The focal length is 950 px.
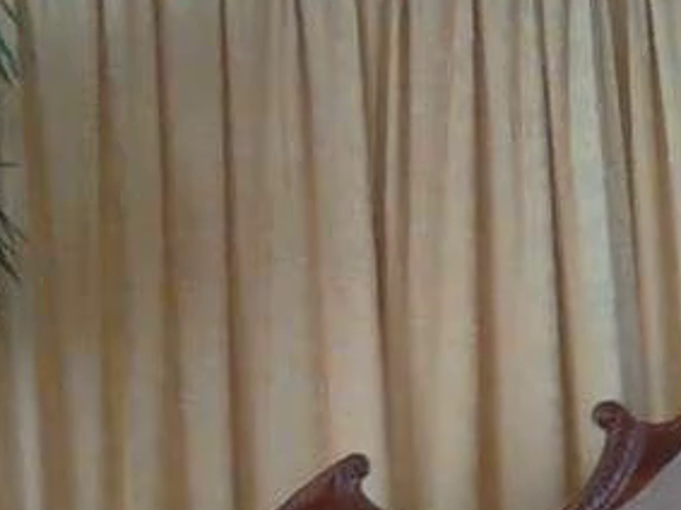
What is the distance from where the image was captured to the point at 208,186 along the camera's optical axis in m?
2.594

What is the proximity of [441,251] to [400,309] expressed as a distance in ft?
0.628

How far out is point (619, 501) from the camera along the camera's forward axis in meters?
1.949

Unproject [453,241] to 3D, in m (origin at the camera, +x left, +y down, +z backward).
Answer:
(-0.307, -0.034, -2.574)

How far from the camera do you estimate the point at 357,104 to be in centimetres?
261.2

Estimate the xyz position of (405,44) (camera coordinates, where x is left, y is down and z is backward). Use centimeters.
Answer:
(-18.0, -56.6, -264.9)

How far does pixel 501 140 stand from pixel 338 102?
45.3 centimetres

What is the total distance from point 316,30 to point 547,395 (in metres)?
1.162

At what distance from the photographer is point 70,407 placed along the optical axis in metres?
2.515

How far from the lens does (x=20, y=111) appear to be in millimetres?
2613

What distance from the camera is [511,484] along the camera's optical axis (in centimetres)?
248.4

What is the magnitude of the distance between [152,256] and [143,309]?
0.142 meters

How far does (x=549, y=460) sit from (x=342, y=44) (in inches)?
49.11

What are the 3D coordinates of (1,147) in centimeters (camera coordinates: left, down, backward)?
(88.3, -27.3, -260.0)

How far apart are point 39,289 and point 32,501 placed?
0.550m

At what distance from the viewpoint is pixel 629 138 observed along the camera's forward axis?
2.620 m

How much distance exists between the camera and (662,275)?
8.435 feet

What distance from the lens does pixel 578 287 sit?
252.6cm
